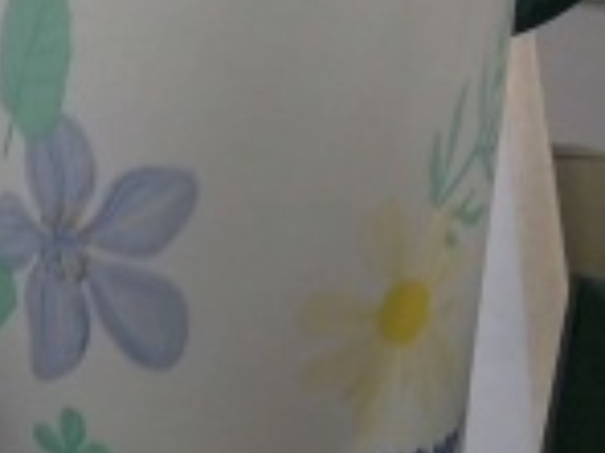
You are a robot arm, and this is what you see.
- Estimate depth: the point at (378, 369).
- In this image, the depth of the point at (378, 369) is roughly 7.2 cm.
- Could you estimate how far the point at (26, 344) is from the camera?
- The distance from the camera to the point at (26, 344) comes out to 7.1 cm.
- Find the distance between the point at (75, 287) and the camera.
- Measured from the camera, the point at (75, 287) is 6.7 cm away.
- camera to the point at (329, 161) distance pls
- The camera is separated from the point at (329, 161) by 6.7 cm.
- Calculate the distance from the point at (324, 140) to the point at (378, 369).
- The distance separating the point at (324, 140) and the point at (378, 369) is roughly 1.9 cm.
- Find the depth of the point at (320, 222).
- Looking through the camera, the point at (320, 222) is about 6.7 cm away.
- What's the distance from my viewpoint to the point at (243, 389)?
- Measured from the camera, the point at (243, 389) is 6.8 cm away.
